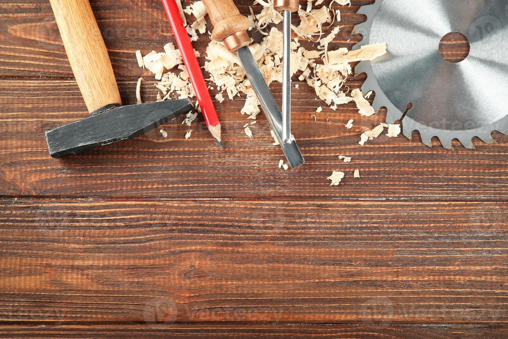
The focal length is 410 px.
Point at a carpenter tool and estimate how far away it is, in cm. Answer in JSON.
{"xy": [489, 56], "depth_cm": 33.9}
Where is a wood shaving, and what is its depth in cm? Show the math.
Location: (356, 54)
Opposite edges: (328, 59), (385, 49)
Apparent size = √((385 - 328)² + (59 - 49)²) = 58 px
True size ≈ 4.7 cm
Distance = focal length × true size / apparent size = 410 × 4.7 / 58 = 33.2 cm
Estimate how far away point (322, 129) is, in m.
0.335
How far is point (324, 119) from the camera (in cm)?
33.5
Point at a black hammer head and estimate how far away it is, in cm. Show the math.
Location: (113, 126)
Opposite edges: (47, 145), (191, 103)
Apparent size = √((191 - 47)² + (145 - 103)²) = 150 px
True size ≈ 11.2 cm
Distance = focal length × true size / apparent size = 410 × 11.2 / 150 = 30.6 cm
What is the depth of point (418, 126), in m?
0.335
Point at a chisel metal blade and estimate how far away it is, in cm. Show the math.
Location: (269, 107)
Opposite edges: (241, 48), (298, 166)
Apparent size = √((298 - 241)² + (166 - 48)²) = 131 px
True size ≈ 9.8 cm
Distance = focal length × true size / apparent size = 410 × 9.8 / 131 = 30.7 cm
